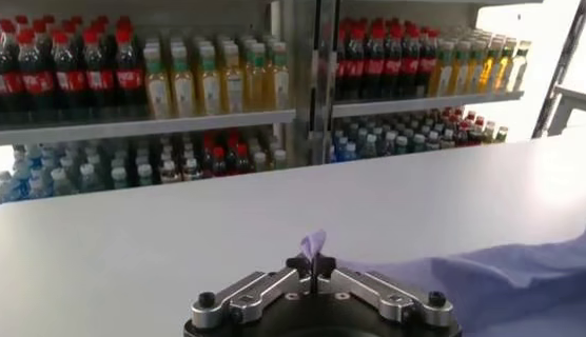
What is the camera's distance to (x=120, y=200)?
48.7cm

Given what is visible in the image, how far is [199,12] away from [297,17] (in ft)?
1.322

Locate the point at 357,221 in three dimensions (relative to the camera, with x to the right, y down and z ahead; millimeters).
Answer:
(87, 72, 468)

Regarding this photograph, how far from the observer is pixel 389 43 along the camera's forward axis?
117.1cm

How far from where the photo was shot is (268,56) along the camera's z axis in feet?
3.518

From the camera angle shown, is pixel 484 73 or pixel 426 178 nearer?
pixel 426 178

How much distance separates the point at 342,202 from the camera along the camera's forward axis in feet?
1.671

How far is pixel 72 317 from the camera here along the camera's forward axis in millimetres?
315

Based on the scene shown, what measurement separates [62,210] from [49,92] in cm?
58.4

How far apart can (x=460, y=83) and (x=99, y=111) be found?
4.023 feet

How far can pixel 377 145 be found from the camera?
133.1cm

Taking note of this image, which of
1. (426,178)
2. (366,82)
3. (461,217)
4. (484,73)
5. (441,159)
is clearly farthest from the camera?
(484,73)

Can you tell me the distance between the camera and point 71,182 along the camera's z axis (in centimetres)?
98.4

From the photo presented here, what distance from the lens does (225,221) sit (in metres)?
0.456

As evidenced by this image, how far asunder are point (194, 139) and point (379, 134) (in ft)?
2.252

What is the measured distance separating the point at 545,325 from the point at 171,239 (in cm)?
39.3

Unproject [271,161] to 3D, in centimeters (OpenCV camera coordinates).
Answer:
(-7.5, -2.3, 120.4)

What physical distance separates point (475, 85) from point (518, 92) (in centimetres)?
21.3

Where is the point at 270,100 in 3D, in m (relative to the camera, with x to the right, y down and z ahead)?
(-0.071, -0.212, 1.097)

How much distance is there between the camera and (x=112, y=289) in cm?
34.8

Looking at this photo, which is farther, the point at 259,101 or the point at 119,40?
the point at 259,101

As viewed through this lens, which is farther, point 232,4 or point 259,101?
point 232,4

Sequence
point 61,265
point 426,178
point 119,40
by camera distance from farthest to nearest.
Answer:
point 119,40 → point 426,178 → point 61,265
